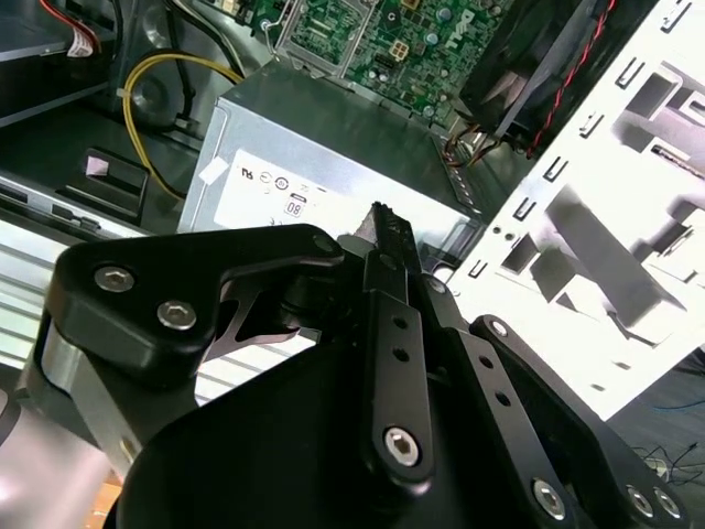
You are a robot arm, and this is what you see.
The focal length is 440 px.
(1) does the spot at pixel (x=120, y=87) sit further than 20 inches away from the lens
Solution: No
(2) the depth at the spot at pixel (x=115, y=265)?
Solution: Depth: 3.1 inches.
(3) Camera-to-spot at pixel (x=566, y=427) range?
Solution: Close to 3.6 inches.
(4) Tell me if the spot at pixel (x=94, y=345) is nearer to the camera than 2 inches.
Solution: No
(5) Camera distance of the spot at pixel (x=172, y=270)?
Solution: About 3.3 inches.
(6) Say the depth of the spot at pixel (x=117, y=49).
Solution: Its depth is about 12.4 inches.
